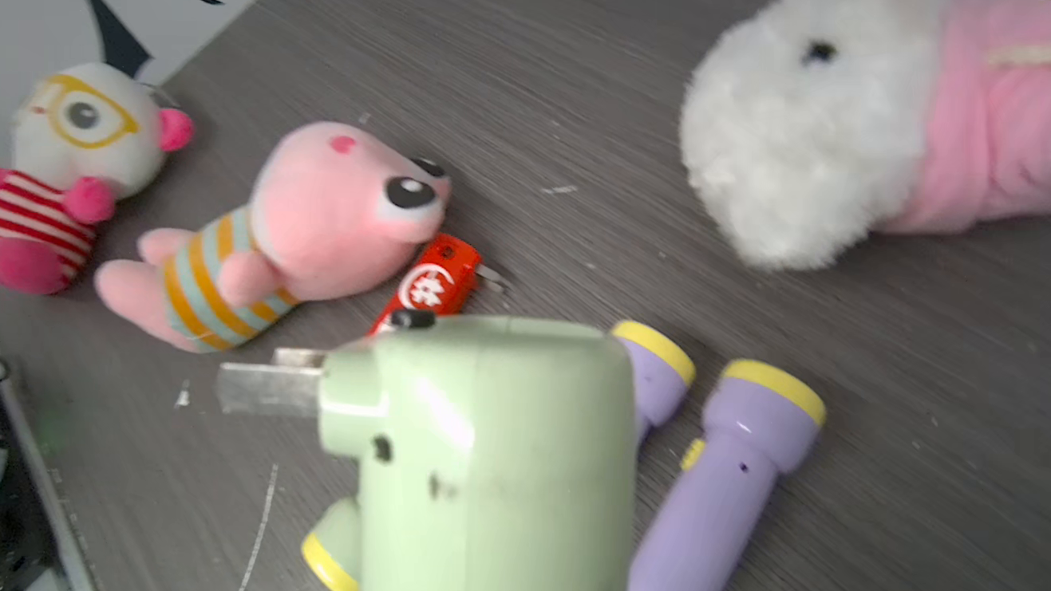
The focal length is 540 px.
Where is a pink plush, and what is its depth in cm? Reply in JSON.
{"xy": [345, 207], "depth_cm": 29.8}
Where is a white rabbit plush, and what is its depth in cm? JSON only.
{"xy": [920, 97], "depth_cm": 20.9}
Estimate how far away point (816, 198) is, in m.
0.22
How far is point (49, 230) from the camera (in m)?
0.42
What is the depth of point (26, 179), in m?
0.42
